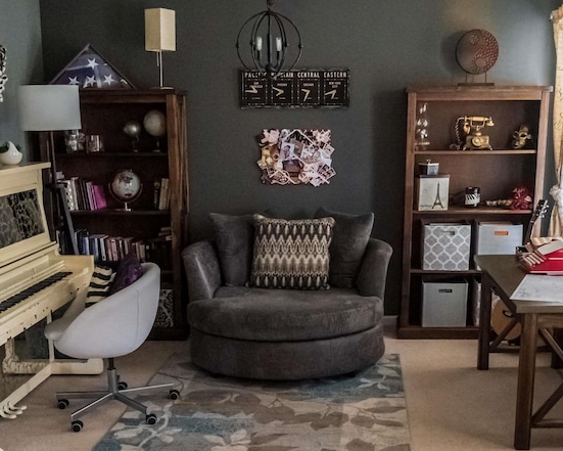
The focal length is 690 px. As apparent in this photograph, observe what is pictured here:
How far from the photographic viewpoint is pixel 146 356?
4493 mm

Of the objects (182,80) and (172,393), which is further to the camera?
(182,80)

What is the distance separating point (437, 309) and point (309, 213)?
1.13 metres

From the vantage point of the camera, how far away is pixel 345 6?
473 centimetres

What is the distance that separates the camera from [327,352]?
12.8 feet

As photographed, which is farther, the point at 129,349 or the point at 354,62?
the point at 354,62

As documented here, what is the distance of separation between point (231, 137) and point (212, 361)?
1694 mm

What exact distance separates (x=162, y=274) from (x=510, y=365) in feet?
7.81

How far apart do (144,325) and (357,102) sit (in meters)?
2.26

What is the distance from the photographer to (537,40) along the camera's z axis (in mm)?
4682

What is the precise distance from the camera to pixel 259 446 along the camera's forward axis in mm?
3238

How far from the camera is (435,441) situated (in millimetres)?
3255

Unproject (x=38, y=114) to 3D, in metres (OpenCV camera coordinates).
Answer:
(-1.43, -0.65, 4.05)

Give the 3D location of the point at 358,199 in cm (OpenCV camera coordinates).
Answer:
(55, -18, 493)

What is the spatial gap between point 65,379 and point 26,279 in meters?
0.83

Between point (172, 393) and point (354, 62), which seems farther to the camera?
point (354, 62)

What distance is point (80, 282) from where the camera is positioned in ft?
12.8

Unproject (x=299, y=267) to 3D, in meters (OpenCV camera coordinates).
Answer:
(0.12, 0.27, 4.44)

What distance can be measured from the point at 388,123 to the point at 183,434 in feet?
8.51

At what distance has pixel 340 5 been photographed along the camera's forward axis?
186 inches

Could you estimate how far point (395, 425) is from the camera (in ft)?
11.2
